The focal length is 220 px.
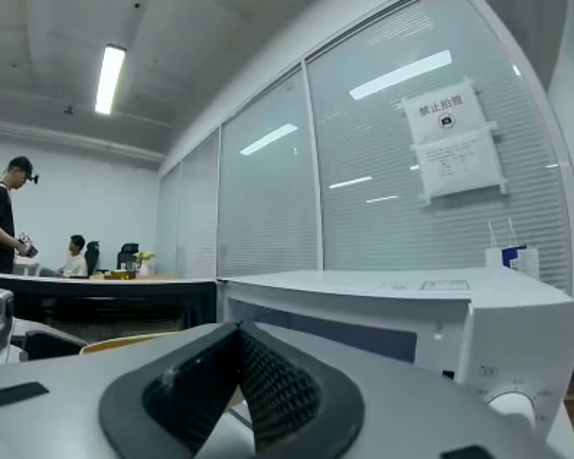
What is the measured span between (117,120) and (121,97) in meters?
0.46

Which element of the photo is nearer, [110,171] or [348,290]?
[348,290]

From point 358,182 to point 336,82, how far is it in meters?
0.62

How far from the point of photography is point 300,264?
4.035 ft

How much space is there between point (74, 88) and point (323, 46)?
3766 mm

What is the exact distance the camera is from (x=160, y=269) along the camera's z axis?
2890 millimetres

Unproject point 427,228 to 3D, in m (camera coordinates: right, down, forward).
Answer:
(0.559, 0.002, 0.828)

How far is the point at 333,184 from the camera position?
1121 millimetres

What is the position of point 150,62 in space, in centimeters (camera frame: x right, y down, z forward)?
(-170.8, -222.8, 205.5)

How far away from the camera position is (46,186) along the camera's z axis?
2006 mm

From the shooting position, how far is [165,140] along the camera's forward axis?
3.30m

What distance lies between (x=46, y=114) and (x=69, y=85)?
60.3 centimetres

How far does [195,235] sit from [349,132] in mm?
1766

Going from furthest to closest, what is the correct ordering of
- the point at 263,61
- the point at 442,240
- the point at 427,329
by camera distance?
the point at 263,61
the point at 442,240
the point at 427,329

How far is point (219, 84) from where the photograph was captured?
6.802 ft

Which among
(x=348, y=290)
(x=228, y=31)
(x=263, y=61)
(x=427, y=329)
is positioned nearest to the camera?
(x=427, y=329)

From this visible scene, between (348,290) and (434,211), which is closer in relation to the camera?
(348,290)

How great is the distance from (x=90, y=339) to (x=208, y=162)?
211.7 cm

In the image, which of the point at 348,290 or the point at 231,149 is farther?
the point at 231,149

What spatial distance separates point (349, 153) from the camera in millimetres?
1070

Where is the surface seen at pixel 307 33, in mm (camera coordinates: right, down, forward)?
(217, -1395, 1264)

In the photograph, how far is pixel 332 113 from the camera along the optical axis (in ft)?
3.74

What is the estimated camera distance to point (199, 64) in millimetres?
2282
